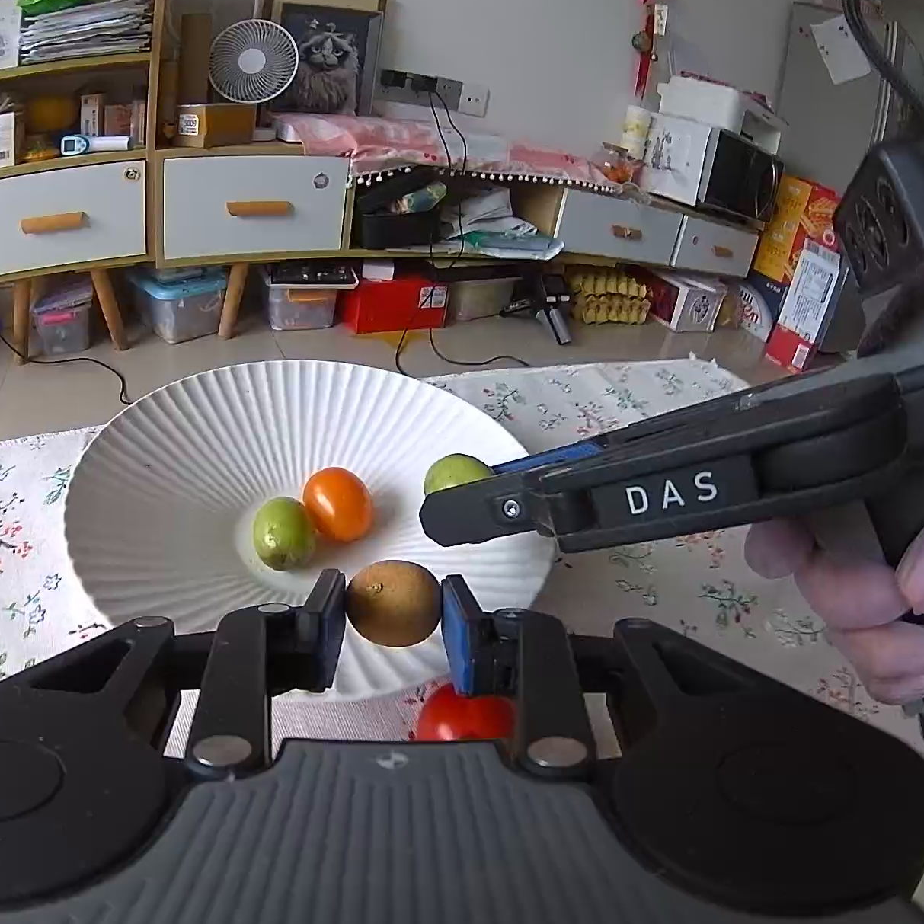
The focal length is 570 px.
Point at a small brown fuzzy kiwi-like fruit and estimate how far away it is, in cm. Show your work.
Pixel: (394, 603)
Endpoints: (393, 560), (393, 647)
Size in pixels = 647 - 560 = 87 px
Actual size ≈ 2.3 cm
Depth = focal length * actual size / size in pixels = 570 * 2.3 / 87 = 15.1 cm
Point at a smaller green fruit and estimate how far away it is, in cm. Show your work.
Pixel: (283, 532)
Endpoints: (272, 499), (294, 570)
Size in pixels = sqrt((294 - 272)^2 + (570 - 499)^2) = 74 px
Actual size ≈ 3.1 cm
Depth = focal length * actual size / size in pixels = 570 * 3.1 / 74 = 23.9 cm
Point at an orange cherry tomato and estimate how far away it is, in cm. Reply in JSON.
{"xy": [338, 504], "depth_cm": 24.5}
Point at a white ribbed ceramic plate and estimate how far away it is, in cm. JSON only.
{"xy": [165, 466], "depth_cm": 25.3}
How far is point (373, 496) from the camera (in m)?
0.280
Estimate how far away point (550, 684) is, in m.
0.076
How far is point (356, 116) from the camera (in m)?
1.069
